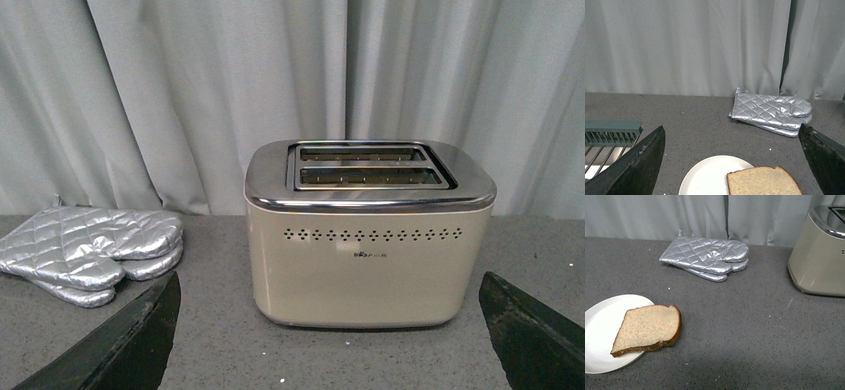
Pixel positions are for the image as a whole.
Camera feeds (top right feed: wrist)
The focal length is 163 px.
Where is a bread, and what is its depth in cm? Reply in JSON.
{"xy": [764, 181], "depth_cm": 32.7}
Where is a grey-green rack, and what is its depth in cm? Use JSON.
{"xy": [609, 133], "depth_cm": 46.1}
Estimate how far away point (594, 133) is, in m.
0.46
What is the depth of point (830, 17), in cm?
50.5
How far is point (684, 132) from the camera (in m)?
0.48
